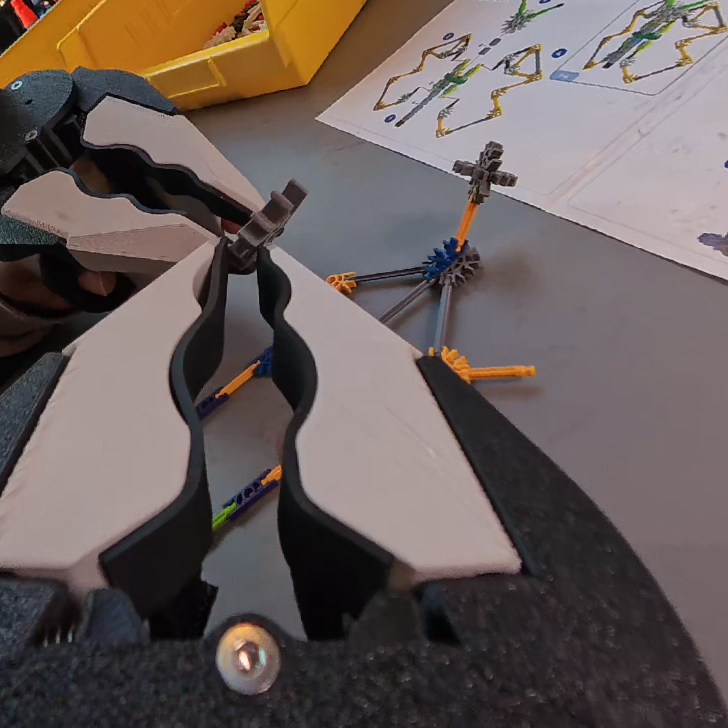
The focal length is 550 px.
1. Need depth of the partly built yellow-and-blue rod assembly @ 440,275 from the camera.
About 22.9 cm
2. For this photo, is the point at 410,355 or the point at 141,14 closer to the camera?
The point at 410,355
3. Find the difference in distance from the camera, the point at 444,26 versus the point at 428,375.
About 25.7 cm
